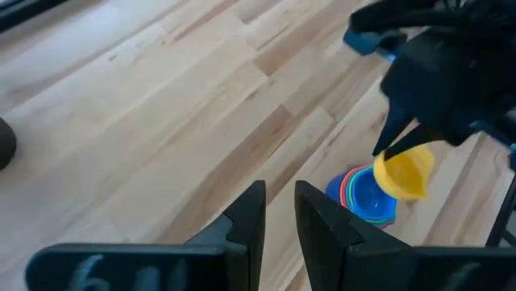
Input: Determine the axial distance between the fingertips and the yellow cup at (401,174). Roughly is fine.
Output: 13cm.
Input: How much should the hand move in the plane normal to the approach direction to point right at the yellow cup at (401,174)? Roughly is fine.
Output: 13cm to the right, then 5cm down.
